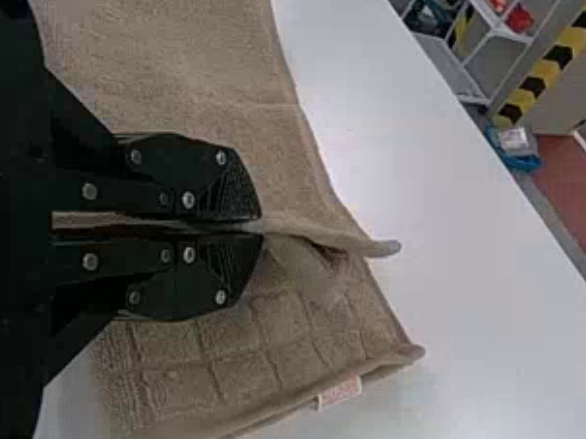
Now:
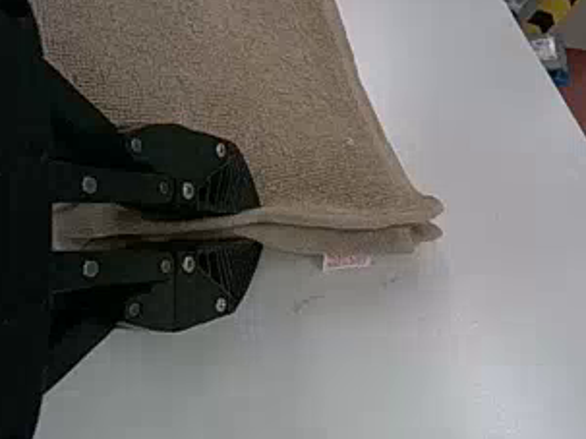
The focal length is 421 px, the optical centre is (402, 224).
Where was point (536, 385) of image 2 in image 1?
out of view
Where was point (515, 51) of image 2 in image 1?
[501, 191]
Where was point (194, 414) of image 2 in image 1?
out of view
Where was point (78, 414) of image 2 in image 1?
out of view
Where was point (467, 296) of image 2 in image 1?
out of view
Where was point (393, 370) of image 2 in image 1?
out of view
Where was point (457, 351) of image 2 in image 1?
out of view
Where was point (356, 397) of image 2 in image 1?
out of view
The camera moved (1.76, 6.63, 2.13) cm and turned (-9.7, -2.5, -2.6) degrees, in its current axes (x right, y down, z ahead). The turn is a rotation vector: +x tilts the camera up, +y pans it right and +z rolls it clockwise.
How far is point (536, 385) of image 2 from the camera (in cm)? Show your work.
Match in image 1: out of view, so can't triangulate
Estimated depth ≈ 25.4 cm
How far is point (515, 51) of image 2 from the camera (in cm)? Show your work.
Match in image 1: (501, 191)
Lens distortion: small
Without the rotation = (501, 191) rotated by (9.7, 2.5, 2.6) degrees = (527, 122)
Shift in y = 122 - 51 = 71 px
Pixels from centre = 122 - 224 = -102 px
Depth = (focal length · move down - pixels from centre · move ahead) / shift = (421 · 6.63 - (-102) · 2.13) / 71 = (2791.23 - (-217.26)) / 71 = 3008.49 / 71 = 42.4 cm
